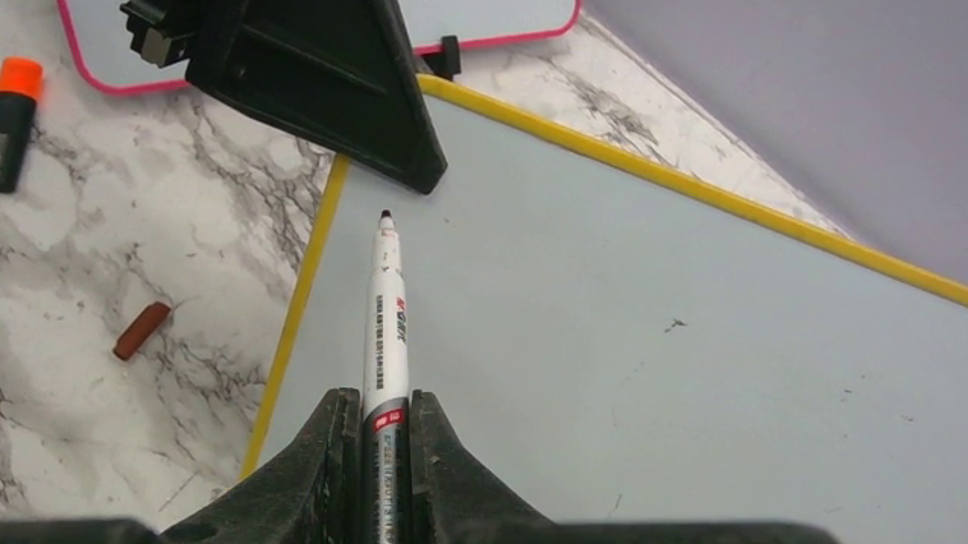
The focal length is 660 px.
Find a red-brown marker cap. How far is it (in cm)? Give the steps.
Location: (142, 332)
Edge pixels: (117, 356), (163, 304)
Size in the image = √((163 - 117)² + (356 - 304)²) = 69 px
Real size ≈ 4.2 cm
Depth = focal length × real size / size in the image = 660 × 4.2 / 69 = 40.2 cm
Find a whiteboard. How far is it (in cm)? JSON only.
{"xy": [705, 333], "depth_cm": 24.9}
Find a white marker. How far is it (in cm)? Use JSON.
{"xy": [386, 310], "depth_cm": 15.6}
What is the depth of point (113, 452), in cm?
37.6
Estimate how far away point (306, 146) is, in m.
0.50
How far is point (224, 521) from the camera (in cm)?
7.9
